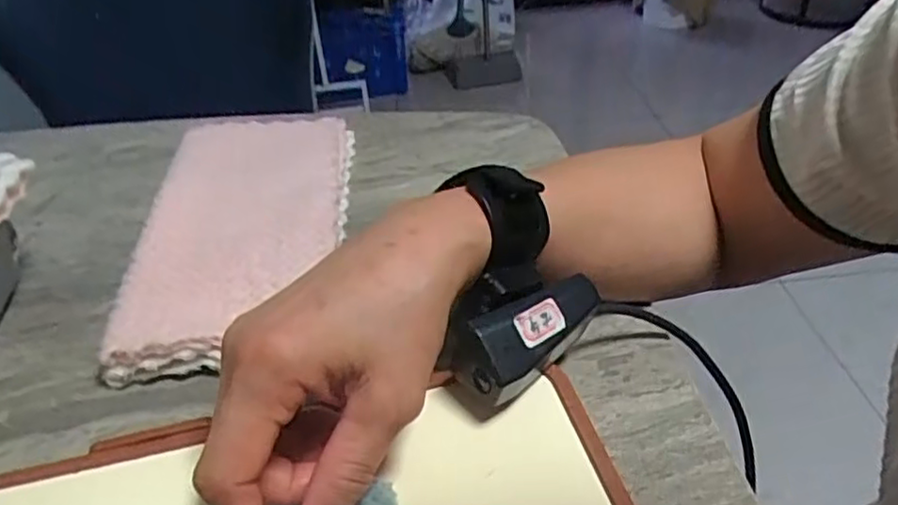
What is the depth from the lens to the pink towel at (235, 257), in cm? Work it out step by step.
Opposite edges: (342, 119), (105, 385)
Actual span parallel to the image plane ≈ 22.0 cm
Apparent span = √((342 − 105)² + (385 − 119)²) = 356 px
Focal length ≈ 670 px
Depth = focal length × actual span / apparent span = 670 × 22.0 / 356 = 41.4 cm
